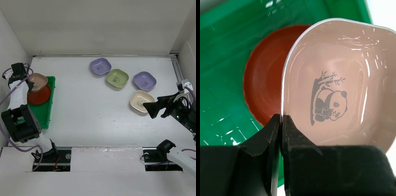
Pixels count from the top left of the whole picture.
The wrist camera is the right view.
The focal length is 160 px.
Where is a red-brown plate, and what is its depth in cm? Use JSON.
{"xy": [263, 88], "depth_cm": 24.1}
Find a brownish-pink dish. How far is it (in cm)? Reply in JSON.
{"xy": [344, 81], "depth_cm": 19.5}
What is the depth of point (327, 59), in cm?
18.6
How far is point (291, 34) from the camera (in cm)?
22.3
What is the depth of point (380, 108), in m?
0.206
